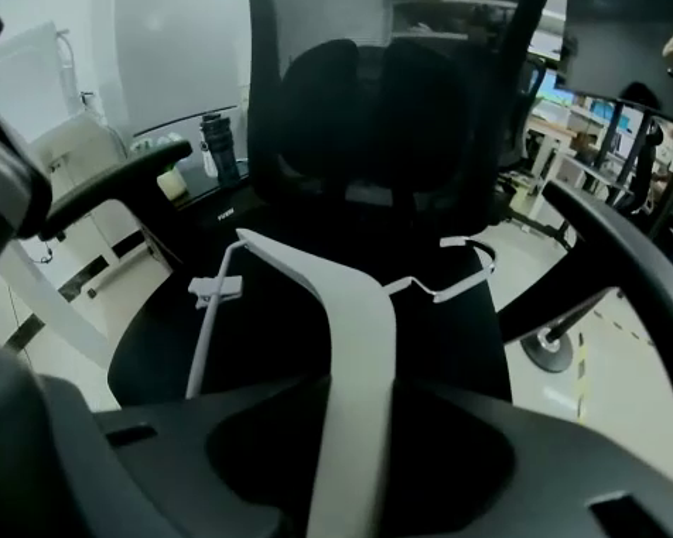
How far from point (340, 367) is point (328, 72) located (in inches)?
14.63

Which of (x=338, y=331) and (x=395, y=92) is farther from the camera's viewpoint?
(x=395, y=92)

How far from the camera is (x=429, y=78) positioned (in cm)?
21.4

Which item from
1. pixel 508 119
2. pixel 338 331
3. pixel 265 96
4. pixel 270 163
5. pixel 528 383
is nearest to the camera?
pixel 338 331

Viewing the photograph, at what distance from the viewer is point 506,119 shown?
20.3 cm

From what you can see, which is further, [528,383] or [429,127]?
[528,383]

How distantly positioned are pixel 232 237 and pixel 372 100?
32.2 centimetres

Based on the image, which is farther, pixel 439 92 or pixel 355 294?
pixel 439 92

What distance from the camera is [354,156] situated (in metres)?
0.325

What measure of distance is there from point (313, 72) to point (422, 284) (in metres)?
0.358

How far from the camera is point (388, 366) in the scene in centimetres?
9.9

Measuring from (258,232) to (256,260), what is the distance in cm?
8.0

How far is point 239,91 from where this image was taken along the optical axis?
0.803m

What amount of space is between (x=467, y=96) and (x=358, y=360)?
0.343 meters

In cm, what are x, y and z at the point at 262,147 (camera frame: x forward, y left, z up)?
(35.9, 14.2, 22.2)

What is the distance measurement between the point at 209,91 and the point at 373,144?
902mm

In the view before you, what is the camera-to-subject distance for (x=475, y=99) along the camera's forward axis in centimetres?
20.6

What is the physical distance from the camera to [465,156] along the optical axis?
0.257 meters

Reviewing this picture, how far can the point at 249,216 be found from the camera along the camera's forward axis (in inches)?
16.53

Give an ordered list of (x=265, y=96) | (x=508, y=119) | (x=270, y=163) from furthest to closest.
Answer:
(x=270, y=163) > (x=265, y=96) > (x=508, y=119)

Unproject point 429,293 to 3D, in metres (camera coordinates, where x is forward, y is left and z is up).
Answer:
(0.270, -0.124, -0.033)

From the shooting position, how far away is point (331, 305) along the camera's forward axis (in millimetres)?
123

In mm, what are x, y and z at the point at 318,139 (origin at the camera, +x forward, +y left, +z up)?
(325, 34, 216)
